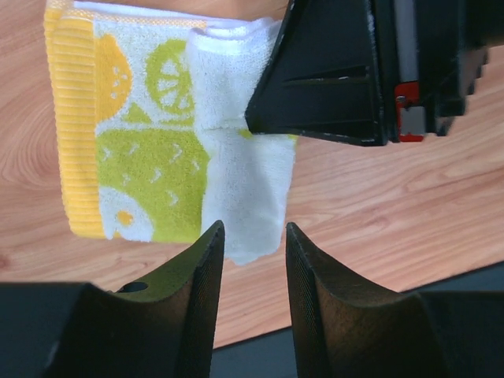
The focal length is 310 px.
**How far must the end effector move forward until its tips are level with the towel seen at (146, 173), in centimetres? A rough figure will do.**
4

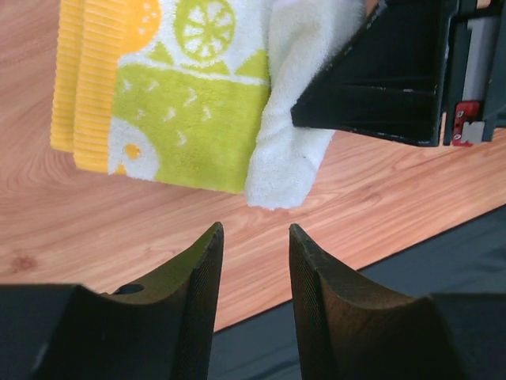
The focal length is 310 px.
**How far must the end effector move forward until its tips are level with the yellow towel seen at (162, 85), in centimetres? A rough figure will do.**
8

